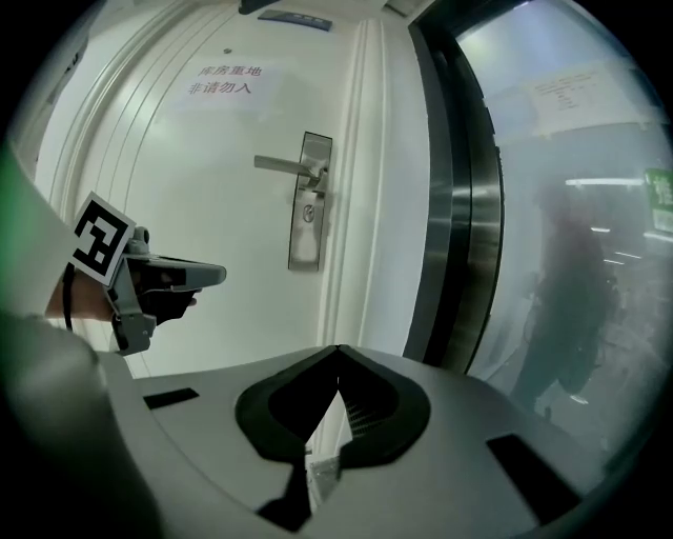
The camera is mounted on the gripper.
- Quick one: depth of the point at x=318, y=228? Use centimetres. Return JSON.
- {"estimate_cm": 34.7}
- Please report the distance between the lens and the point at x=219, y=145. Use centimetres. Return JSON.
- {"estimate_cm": 24.7}
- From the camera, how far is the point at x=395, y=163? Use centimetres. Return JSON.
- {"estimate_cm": 35.2}
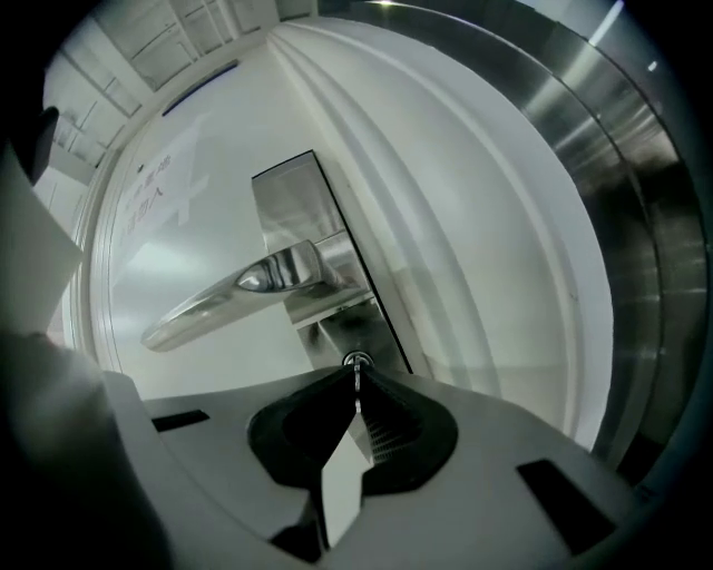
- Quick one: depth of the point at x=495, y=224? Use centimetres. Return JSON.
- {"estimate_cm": 8.6}
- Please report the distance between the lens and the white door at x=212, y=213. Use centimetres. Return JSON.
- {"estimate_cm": 14.0}
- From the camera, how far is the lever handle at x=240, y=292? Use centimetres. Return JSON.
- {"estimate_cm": 6.2}
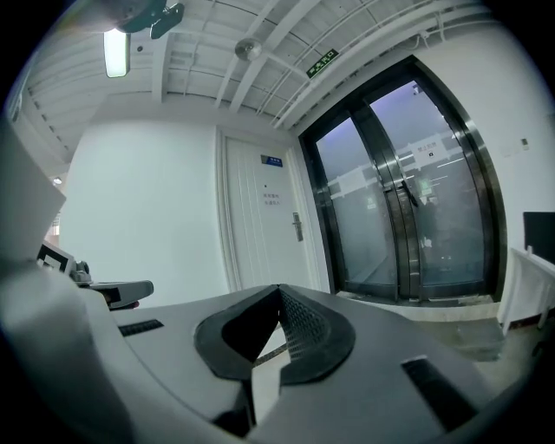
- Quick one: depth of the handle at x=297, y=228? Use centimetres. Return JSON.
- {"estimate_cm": 145.8}
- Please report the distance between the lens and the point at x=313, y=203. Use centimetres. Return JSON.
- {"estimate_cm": 165.4}
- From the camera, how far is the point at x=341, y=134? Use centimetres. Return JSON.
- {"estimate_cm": 135.9}
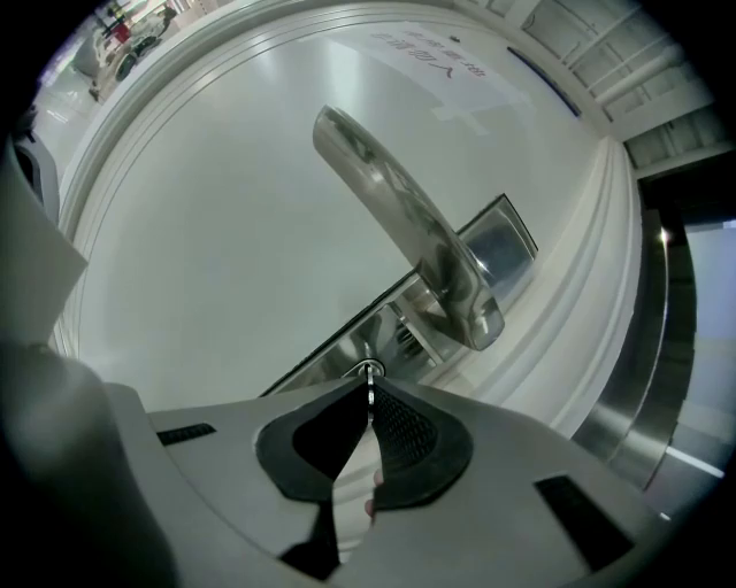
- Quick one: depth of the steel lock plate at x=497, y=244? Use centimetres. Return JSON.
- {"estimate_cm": 12.5}
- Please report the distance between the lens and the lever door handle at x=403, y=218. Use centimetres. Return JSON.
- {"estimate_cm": 6.3}
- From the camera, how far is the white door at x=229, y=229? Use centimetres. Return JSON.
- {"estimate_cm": 12.0}
